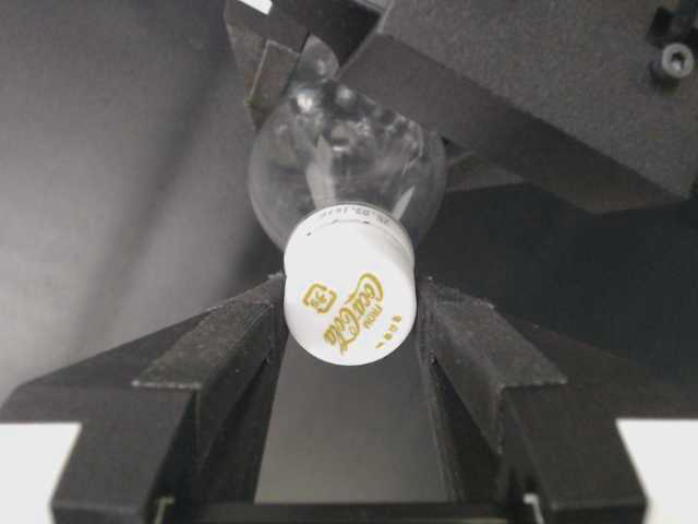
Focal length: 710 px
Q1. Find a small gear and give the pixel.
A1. Can't see any small gear

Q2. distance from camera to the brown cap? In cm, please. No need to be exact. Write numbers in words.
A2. Not found

Q3. Quick one: the cap nearer the lens than the point at (602, 392)? (yes/no)
A3. No

